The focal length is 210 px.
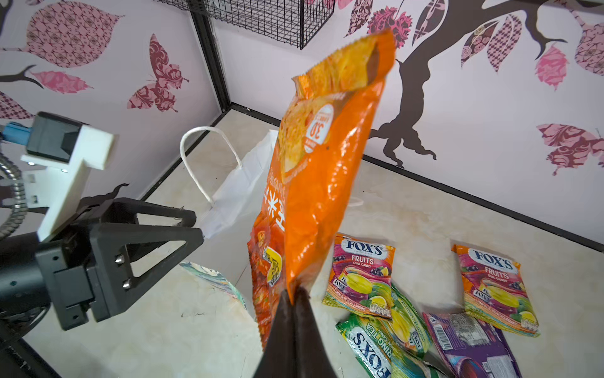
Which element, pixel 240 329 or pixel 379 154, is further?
pixel 379 154

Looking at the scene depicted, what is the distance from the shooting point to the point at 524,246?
0.51m

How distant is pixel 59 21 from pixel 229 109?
0.45 metres

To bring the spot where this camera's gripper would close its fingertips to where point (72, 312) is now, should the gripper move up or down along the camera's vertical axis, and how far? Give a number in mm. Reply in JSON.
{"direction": "down", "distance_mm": 40}

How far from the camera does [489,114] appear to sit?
0.47 m

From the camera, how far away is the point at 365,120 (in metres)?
0.06

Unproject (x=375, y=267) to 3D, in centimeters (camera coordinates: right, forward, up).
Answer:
(17.2, 44.2, -17.2)

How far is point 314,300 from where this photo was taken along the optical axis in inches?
17.64

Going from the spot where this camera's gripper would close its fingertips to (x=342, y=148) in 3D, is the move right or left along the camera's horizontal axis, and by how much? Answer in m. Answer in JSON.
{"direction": "right", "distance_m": 0.017}

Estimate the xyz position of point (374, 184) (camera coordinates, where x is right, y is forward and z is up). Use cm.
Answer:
(23.0, 59.8, -1.4)

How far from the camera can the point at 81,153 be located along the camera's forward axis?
172mm

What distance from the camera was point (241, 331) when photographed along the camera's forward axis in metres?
0.42

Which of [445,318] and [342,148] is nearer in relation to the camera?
[342,148]

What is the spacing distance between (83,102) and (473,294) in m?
0.87

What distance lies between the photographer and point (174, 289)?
17.92 inches

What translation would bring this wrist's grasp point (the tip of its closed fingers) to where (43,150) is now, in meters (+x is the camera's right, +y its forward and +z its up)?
(-0.185, 0.064, 0.071)

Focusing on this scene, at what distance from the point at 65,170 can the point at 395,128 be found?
636 millimetres

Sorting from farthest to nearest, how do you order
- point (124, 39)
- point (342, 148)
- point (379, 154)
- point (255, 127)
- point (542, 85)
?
point (255, 127)
point (379, 154)
point (124, 39)
point (542, 85)
point (342, 148)

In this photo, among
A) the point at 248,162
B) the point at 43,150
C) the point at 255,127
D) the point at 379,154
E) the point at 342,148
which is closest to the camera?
the point at 342,148

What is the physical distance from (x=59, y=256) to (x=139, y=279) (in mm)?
54

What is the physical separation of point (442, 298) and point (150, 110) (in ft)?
2.69

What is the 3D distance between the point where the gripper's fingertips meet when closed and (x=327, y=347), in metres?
0.41

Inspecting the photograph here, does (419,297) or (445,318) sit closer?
(445,318)

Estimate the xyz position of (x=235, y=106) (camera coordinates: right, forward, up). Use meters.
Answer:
(-0.215, 0.783, 0.252)

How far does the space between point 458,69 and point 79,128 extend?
600 mm

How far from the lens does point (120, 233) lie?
16.7 centimetres

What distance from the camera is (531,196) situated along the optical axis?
0.54m
